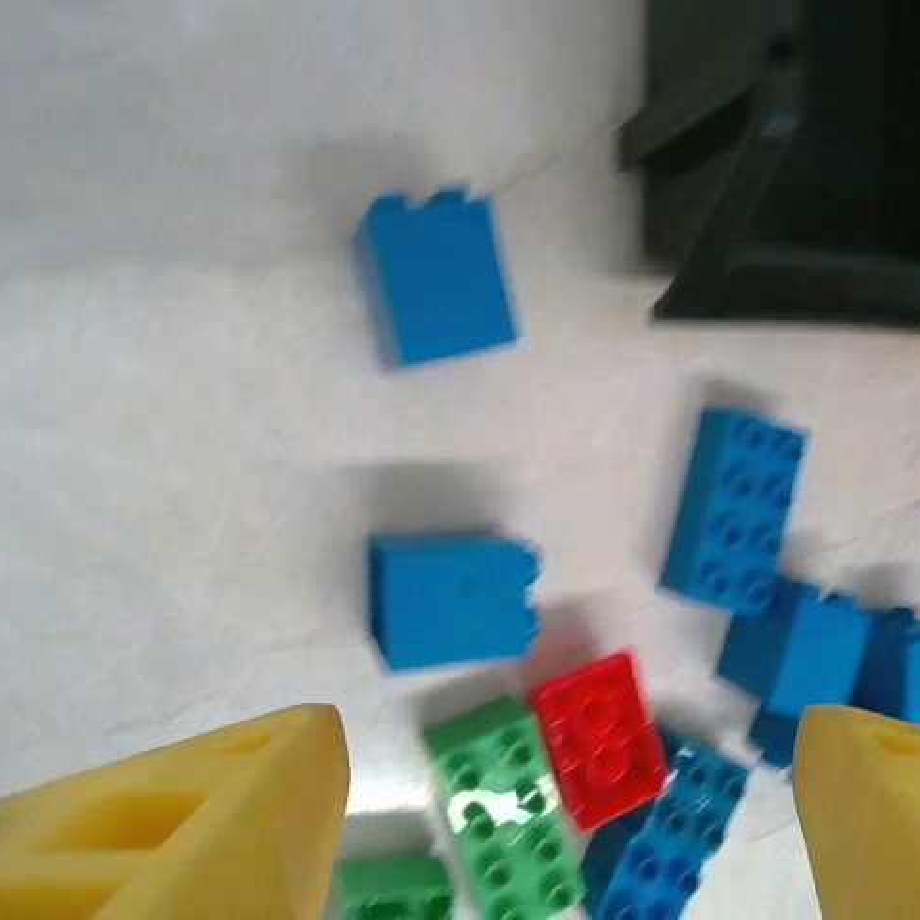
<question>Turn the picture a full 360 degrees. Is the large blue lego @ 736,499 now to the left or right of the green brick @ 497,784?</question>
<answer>Right.</answer>
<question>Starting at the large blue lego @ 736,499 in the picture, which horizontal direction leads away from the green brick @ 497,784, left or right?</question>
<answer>Right.</answer>
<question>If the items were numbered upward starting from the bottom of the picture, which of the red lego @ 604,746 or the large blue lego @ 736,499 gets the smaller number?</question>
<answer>The red lego.</answer>
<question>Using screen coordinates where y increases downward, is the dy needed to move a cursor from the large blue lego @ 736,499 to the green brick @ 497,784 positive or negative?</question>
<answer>Positive.</answer>
